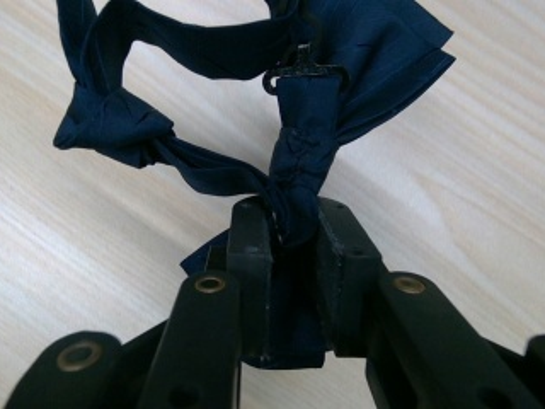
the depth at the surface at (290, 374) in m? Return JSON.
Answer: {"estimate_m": 0.157}
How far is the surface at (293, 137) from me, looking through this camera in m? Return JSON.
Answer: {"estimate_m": 0.093}
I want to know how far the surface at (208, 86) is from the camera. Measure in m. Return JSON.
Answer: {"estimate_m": 0.169}
